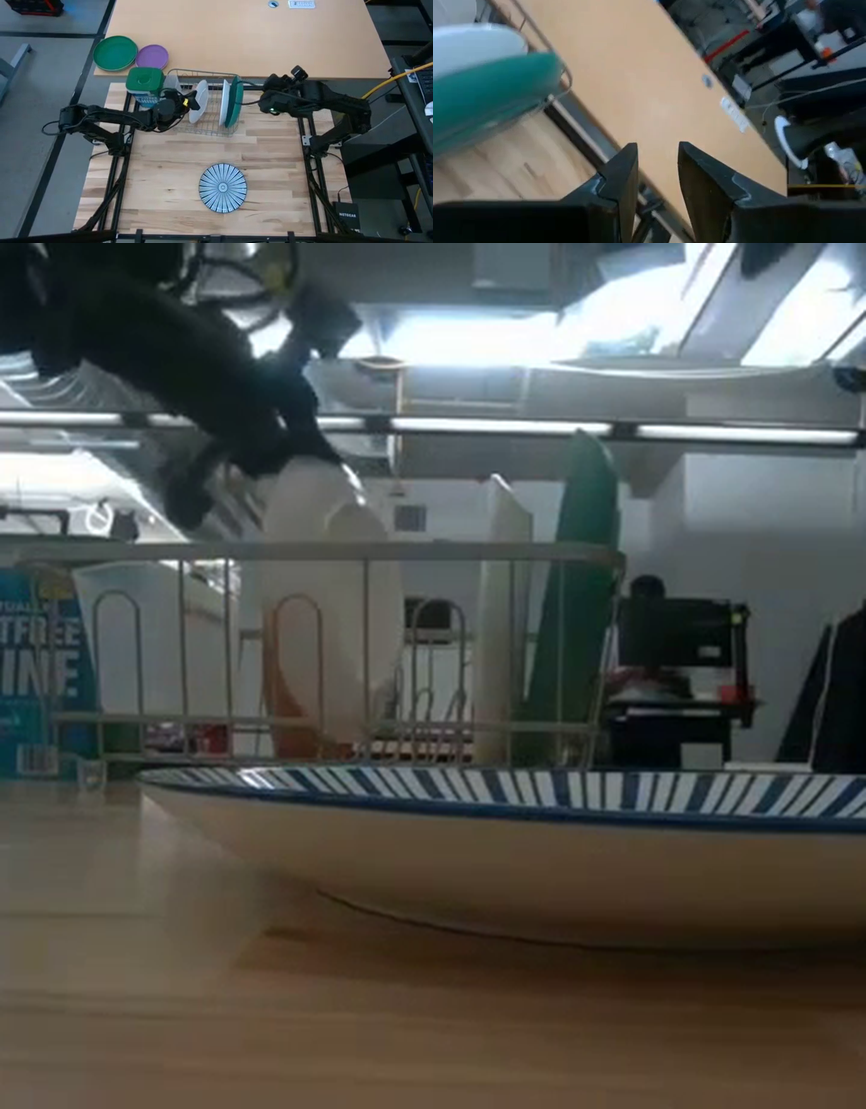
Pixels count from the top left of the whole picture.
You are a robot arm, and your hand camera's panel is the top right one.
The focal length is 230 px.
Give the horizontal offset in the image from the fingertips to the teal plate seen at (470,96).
14 centimetres left
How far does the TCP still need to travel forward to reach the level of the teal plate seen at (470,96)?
8 centimetres
